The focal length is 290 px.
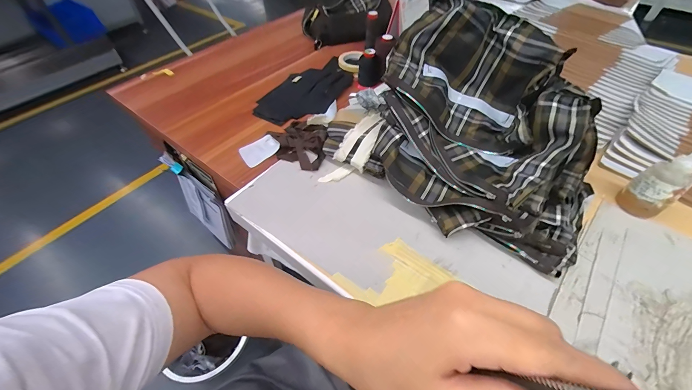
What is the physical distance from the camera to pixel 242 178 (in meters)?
0.594

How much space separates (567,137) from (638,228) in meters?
0.250

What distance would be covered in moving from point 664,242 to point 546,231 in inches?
9.15

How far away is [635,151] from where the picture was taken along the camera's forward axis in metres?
0.627

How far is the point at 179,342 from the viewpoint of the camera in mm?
266

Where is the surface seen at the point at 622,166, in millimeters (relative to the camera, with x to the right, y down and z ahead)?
(583, -61, 618)

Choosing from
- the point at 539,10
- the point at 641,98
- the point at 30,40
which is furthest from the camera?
the point at 30,40

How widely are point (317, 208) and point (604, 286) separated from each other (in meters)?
0.474

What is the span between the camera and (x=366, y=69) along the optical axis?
2.660 ft

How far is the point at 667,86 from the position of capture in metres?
0.770

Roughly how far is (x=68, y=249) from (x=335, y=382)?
4.992ft

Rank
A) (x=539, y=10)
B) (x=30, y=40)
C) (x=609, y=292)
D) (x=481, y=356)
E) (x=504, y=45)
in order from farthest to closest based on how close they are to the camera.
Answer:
(x=30, y=40) → (x=539, y=10) → (x=504, y=45) → (x=609, y=292) → (x=481, y=356)

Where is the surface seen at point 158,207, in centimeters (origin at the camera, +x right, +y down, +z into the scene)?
(-97.4, 6.5, 152.4)

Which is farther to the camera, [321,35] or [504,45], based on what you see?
[321,35]

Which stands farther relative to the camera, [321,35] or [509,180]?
[321,35]

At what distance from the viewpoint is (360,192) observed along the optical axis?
22.38 inches

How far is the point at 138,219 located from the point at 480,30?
166.8cm

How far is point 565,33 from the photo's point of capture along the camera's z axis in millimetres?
990

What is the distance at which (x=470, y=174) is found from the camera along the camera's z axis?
1.638 feet

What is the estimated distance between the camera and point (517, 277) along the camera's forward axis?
46.2cm

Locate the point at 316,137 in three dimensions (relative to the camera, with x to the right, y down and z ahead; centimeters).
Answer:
(-6.4, -12.7, 64.5)

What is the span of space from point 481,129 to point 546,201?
17.7cm

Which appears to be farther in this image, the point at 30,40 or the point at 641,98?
the point at 30,40
